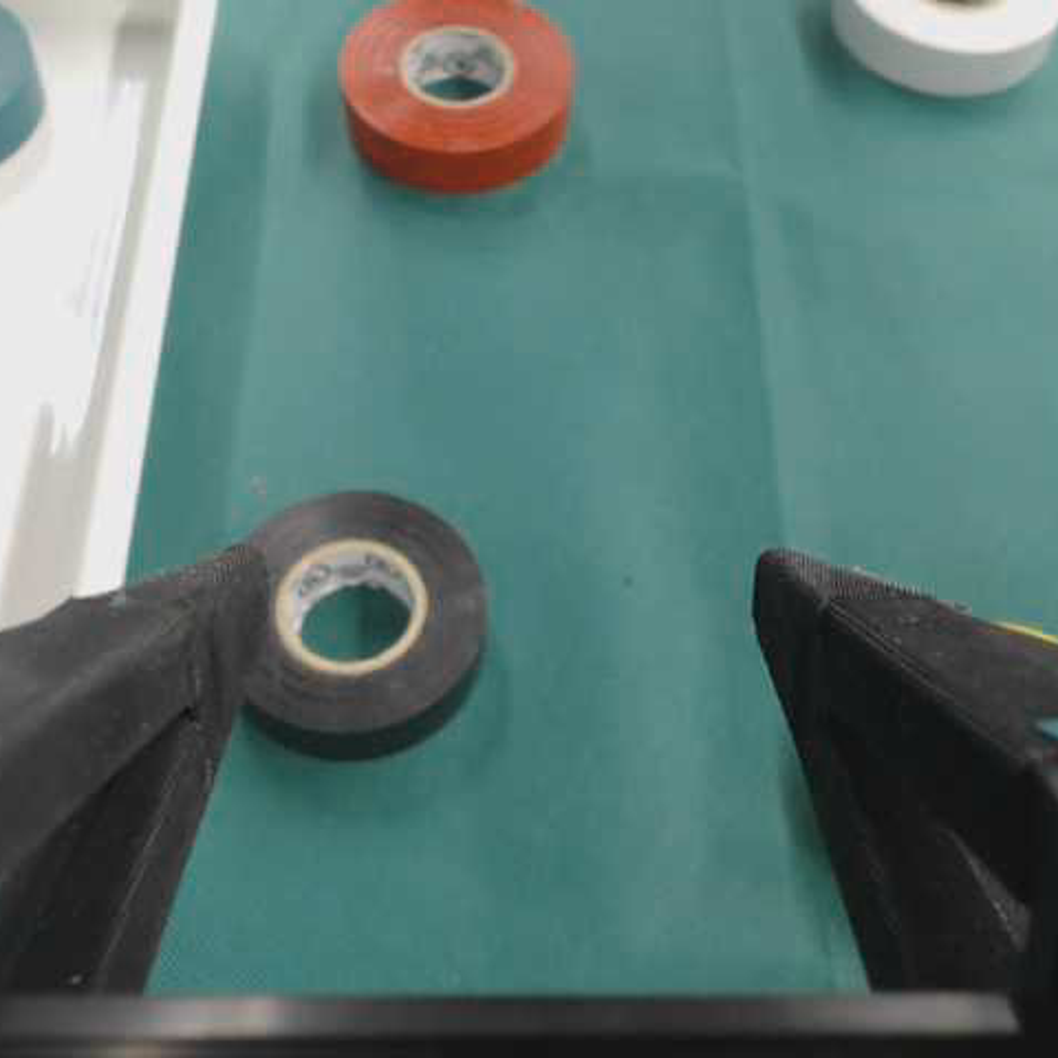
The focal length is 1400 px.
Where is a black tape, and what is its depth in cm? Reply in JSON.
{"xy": [340, 710], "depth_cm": 32.7}
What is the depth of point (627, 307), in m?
0.41
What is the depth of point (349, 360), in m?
0.40
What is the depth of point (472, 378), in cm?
40.0
